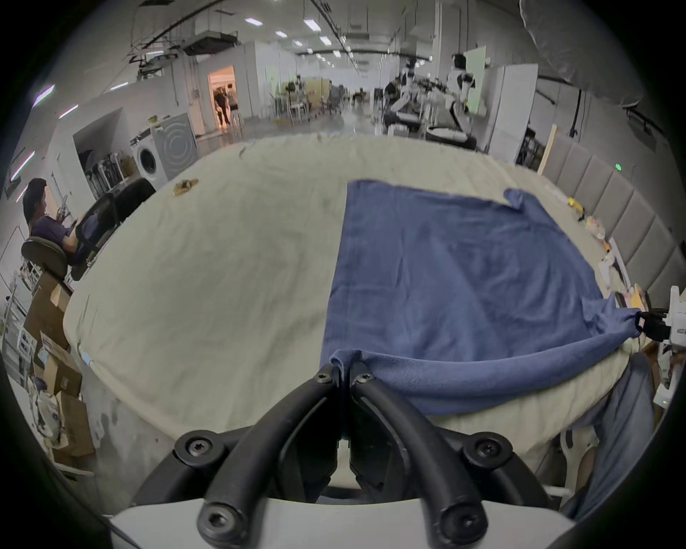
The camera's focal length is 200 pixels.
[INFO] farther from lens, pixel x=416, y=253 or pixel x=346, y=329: pixel x=416, y=253
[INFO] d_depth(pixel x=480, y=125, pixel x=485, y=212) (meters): 2.115
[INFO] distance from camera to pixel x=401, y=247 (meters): 0.291
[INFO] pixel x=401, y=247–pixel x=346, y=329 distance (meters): 0.152
